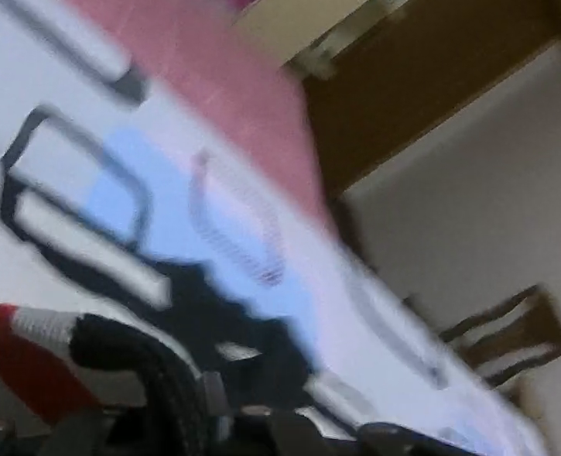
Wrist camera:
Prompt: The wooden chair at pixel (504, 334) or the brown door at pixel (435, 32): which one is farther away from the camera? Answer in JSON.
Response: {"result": "brown door"}

